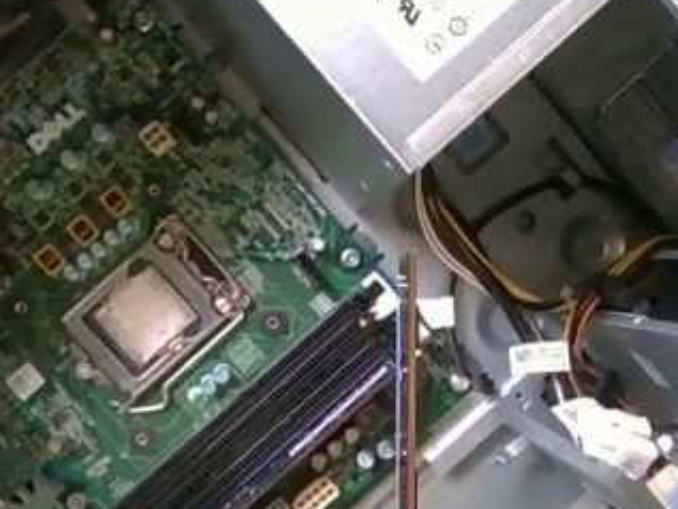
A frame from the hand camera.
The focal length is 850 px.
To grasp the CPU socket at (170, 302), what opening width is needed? 68 millimeters
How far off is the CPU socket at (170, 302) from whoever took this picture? 357 millimeters
